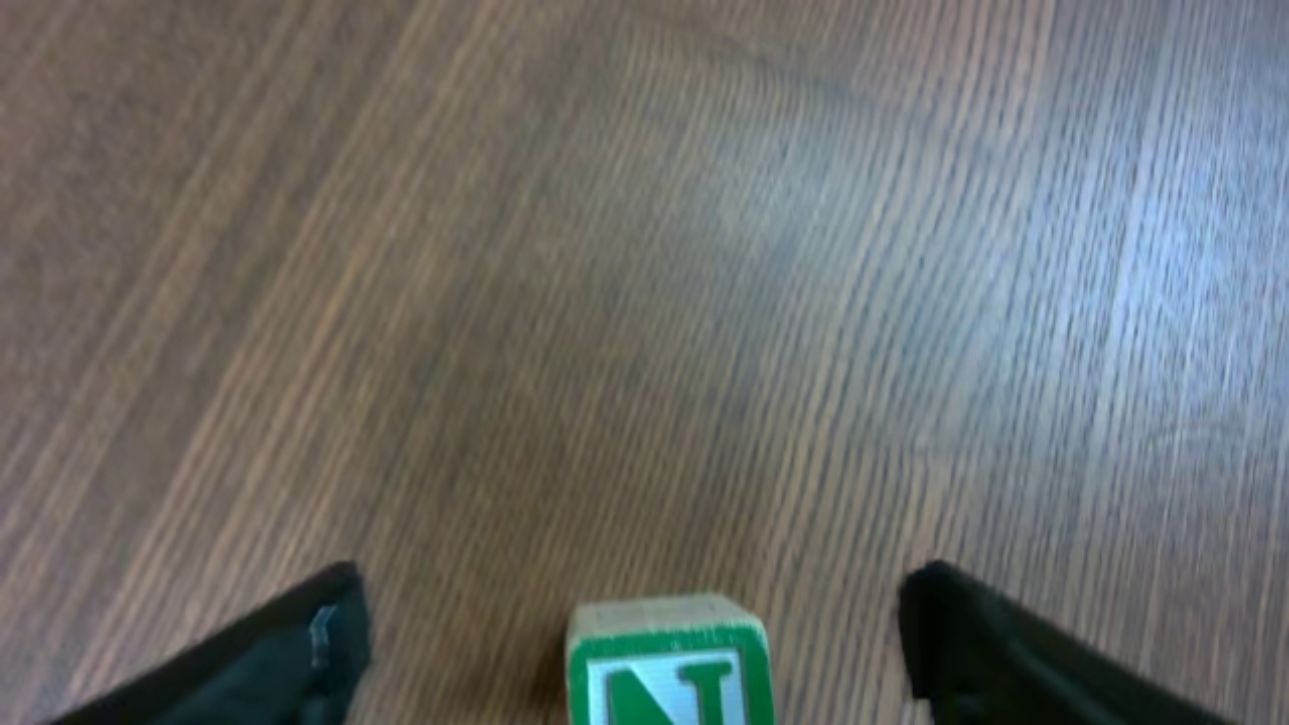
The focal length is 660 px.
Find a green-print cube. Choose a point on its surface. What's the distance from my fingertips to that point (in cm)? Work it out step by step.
Where the fingertips would meet: pixel (639, 595), depth: about 9.5 cm
Green-print cube: pixel (669, 655), depth: about 9.5 cm
Ahead = object depth - fingertip depth = 9.5 - 9.5 = 0.0 cm
Right of the fingertips: about 0.4 cm
Down from the fingertips: about 0.9 cm
Distance = sqrt(ahead^2 + right^2 + down^2) = sqrt(0.0^2 + 0.4^2 + 0.9^2) = 1.0 cm
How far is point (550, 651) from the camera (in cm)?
12.1
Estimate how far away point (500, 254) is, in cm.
13.8
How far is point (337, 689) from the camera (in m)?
0.086
